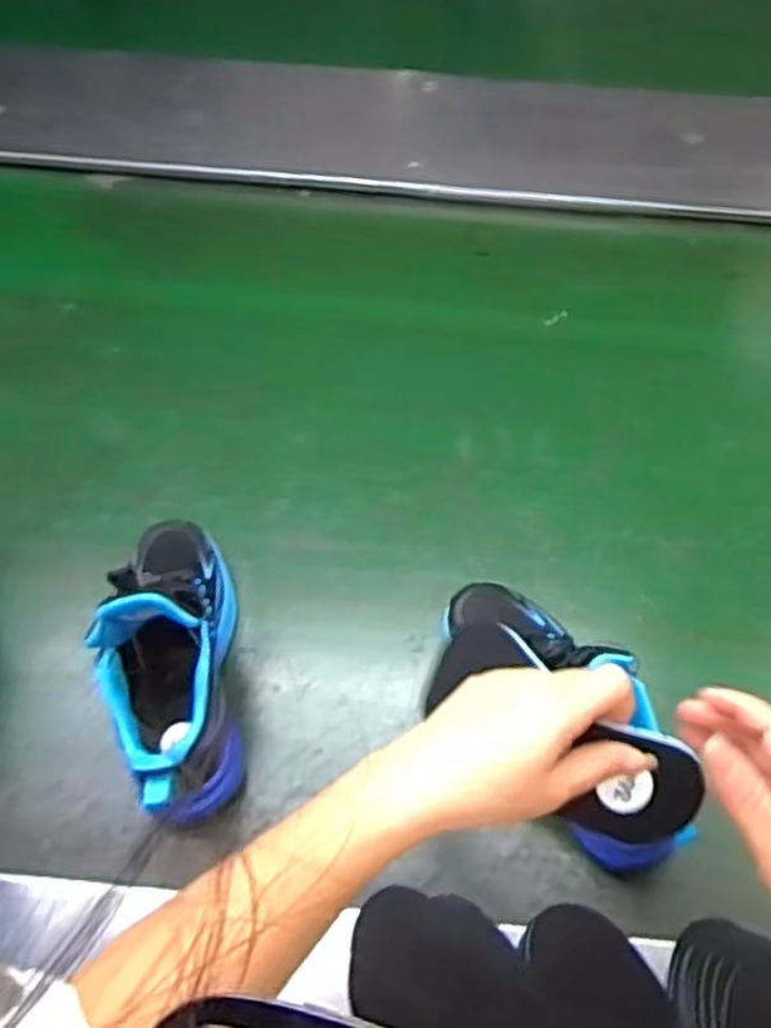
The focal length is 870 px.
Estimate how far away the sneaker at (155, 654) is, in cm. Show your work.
Opposite edges: (164, 521), (179, 826)
True size across the view ~ 22.7 cm
Size in the image = sqrt((179 - 164)**2 + (826 - 521)**2) = 305 px
Distance from the camera = focal length * true size / size in the image = 870 * 22.7 / 305 = 64.8 cm
